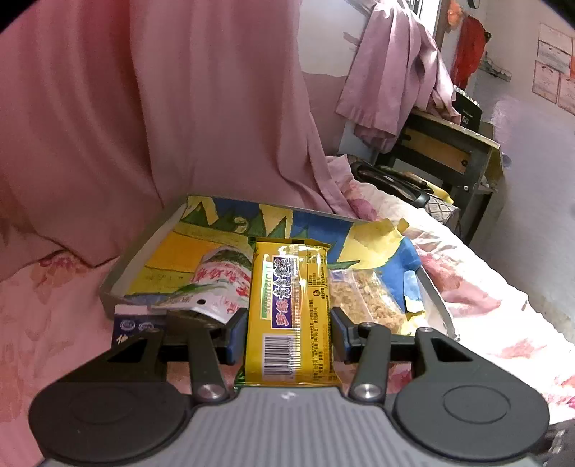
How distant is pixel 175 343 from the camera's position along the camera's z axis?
86 millimetres

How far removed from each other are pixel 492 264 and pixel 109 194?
80.75 inches

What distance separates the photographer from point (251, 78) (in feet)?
1.235

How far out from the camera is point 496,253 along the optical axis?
1446 millimetres

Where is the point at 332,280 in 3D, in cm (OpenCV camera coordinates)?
(4.9, 3.7, 29.9)

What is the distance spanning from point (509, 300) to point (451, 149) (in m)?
0.552

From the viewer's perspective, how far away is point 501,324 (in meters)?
0.301

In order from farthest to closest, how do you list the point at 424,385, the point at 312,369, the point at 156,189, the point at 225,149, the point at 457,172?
the point at 457,172
the point at 225,149
the point at 156,189
the point at 312,369
the point at 424,385

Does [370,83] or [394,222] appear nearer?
[394,222]

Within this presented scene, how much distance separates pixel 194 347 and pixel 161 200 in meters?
0.383

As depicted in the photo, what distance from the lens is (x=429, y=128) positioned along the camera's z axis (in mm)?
704

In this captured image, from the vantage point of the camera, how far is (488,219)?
148.7cm

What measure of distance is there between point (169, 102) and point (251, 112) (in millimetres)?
146

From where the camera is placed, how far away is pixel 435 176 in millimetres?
729

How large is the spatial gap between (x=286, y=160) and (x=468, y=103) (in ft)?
2.485

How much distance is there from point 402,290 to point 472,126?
32.47 inches

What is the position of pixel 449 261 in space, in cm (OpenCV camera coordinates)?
(24.4, 2.0, 35.6)

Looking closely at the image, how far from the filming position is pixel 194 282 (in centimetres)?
22.8

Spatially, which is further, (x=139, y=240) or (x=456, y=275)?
(x=456, y=275)

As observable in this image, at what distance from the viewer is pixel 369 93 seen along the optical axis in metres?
0.620

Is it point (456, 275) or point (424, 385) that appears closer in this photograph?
point (424, 385)

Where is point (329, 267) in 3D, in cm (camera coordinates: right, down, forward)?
(5.3, 2.7, 36.3)

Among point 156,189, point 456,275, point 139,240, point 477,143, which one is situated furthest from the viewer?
point 477,143
